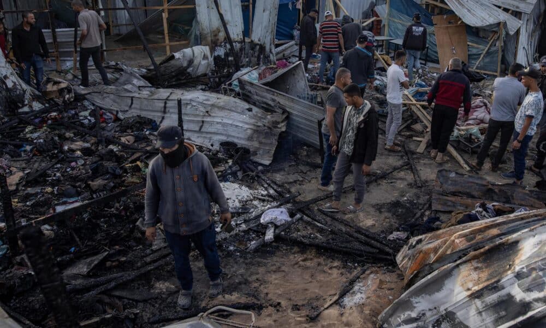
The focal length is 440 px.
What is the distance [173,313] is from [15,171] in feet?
14.1

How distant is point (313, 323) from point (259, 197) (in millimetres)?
2790

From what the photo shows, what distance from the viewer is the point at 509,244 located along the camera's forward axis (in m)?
3.63

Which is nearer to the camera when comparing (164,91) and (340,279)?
(340,279)

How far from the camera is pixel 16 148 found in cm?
779

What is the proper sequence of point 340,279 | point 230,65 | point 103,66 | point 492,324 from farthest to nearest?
point 230,65 → point 103,66 → point 340,279 → point 492,324

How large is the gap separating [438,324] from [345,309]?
37.9 inches

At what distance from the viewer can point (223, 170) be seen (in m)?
7.22

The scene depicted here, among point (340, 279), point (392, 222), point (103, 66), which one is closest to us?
point (340, 279)

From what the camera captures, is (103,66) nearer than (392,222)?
No

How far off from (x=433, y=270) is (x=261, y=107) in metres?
5.52

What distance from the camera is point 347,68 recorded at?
8.84m

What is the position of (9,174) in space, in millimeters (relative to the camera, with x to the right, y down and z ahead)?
(-4157, 168, 6859)

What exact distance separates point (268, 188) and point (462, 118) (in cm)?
516

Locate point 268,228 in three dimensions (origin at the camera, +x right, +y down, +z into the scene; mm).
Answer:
(-54, 841, 5707)

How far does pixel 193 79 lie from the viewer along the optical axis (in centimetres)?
1191

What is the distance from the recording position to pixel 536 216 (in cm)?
432

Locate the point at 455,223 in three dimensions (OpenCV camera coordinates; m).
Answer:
(2.14, 0.69, 5.11)

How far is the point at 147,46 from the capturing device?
428 inches

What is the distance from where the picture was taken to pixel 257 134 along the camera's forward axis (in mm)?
7922

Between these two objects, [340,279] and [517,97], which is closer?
[340,279]

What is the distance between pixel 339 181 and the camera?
6.27 meters

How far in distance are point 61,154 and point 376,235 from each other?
17.8 ft
